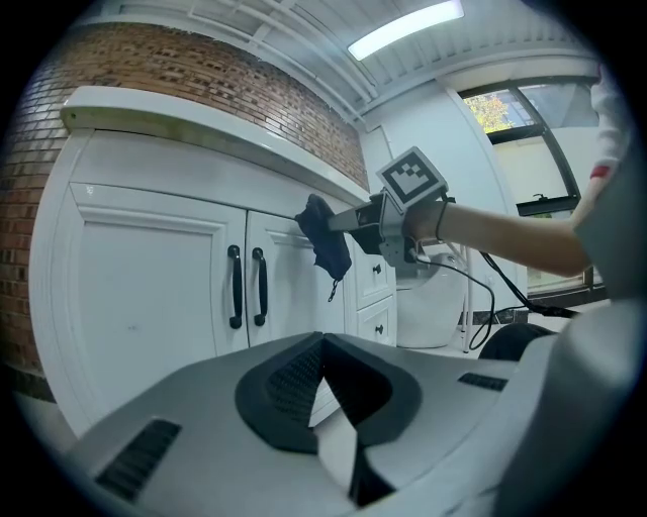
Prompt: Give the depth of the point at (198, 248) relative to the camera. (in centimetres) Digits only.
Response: 18.4

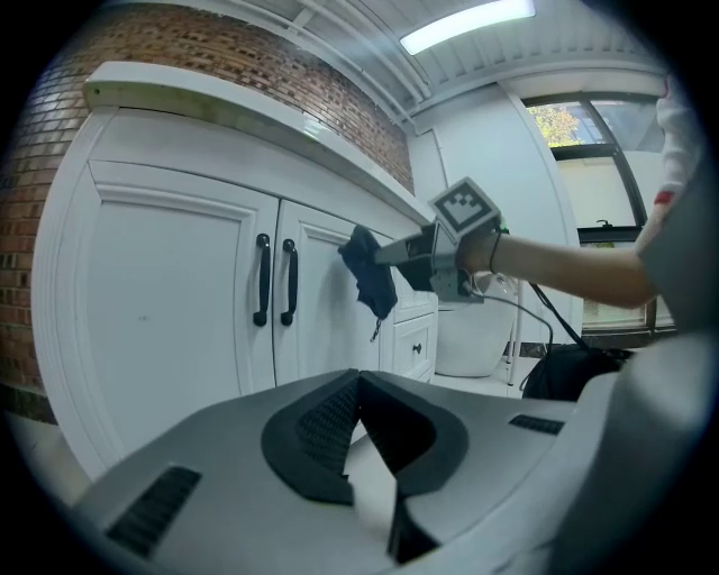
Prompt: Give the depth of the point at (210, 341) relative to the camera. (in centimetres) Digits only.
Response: 16.6

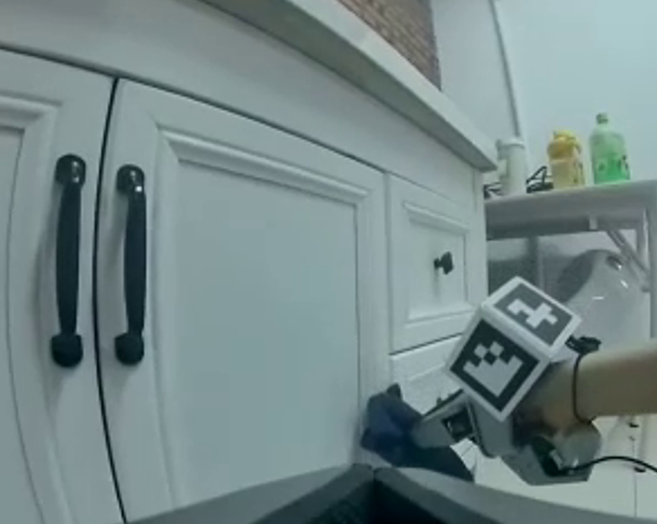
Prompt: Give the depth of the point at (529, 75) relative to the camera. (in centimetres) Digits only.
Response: 143.6

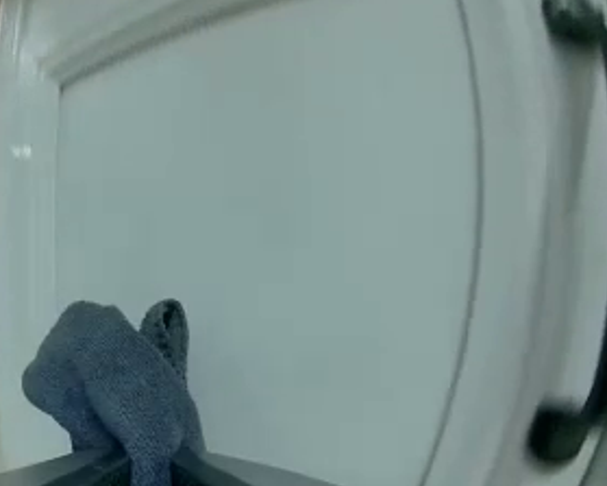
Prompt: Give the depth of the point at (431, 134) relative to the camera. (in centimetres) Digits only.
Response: 10.5

